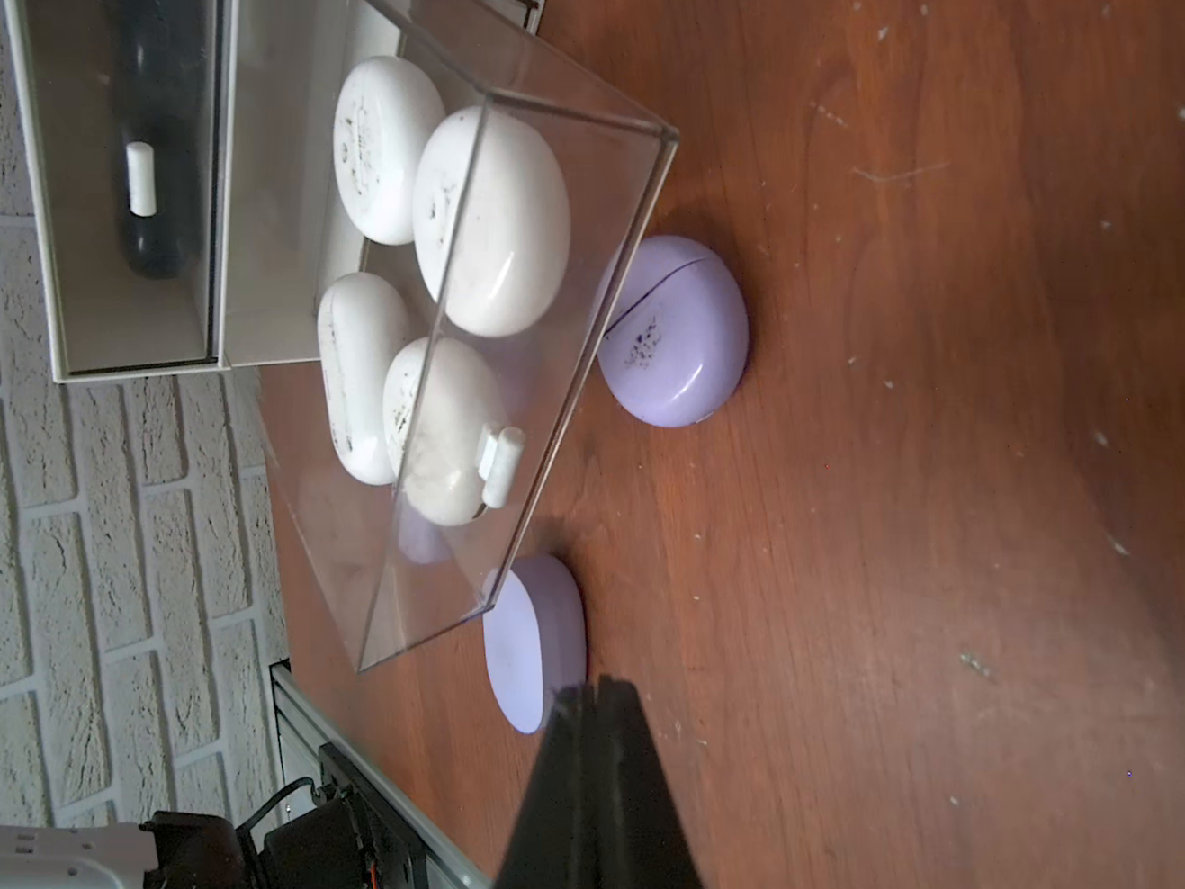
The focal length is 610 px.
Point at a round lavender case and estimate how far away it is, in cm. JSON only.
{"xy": [672, 352], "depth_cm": 15.5}
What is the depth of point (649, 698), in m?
0.202
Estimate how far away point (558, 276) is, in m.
0.127
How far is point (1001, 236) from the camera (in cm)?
11.5
